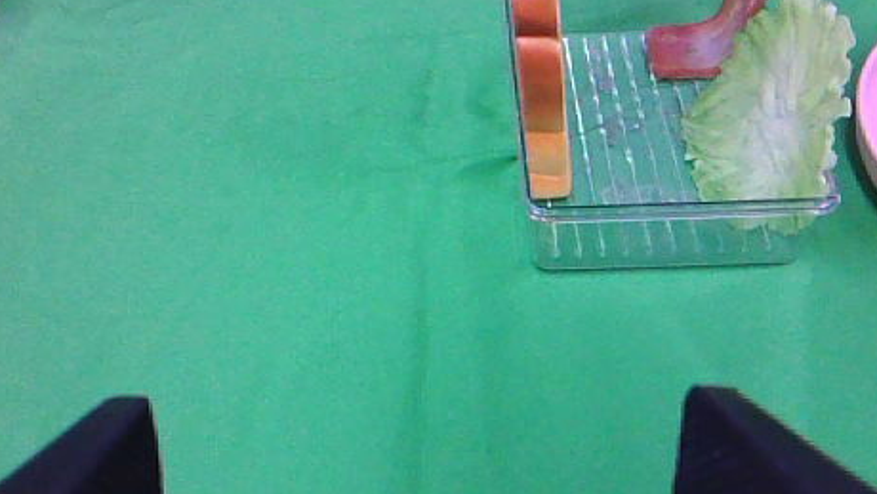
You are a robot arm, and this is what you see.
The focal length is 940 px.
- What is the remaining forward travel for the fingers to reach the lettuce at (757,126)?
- 34.8 centimetres
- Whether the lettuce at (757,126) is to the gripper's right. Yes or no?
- yes
